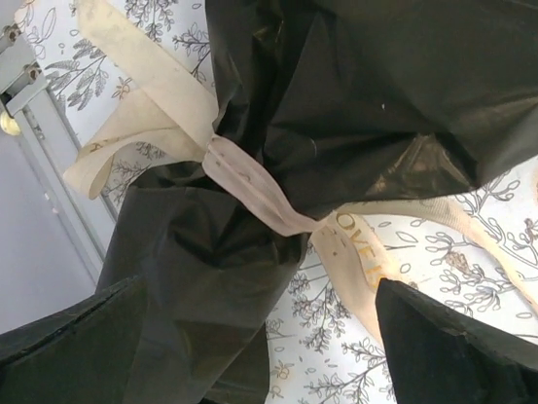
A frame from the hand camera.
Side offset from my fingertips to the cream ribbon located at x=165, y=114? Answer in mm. Estimate: 57 millimeters to the left.
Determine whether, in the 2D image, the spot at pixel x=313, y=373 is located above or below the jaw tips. The spot at pixel x=313, y=373 appears below the jaw tips in the 2D image.
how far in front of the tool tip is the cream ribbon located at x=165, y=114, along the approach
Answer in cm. It's 13.0 centimeters.
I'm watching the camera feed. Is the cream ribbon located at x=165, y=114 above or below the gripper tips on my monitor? In the 2D image, the cream ribbon located at x=165, y=114 is above the gripper tips.
